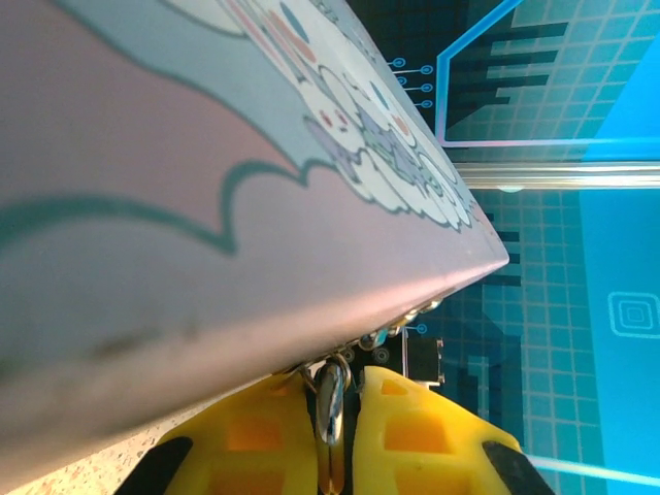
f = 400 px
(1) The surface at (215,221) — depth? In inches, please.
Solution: 1.8 in
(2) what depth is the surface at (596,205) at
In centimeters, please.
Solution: 73.5 cm
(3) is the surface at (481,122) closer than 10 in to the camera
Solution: no
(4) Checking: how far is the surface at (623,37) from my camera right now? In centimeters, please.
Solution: 50.3 cm
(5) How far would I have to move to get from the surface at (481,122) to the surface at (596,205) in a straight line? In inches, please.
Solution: 11.0 in
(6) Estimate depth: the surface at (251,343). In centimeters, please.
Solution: 4.4 cm
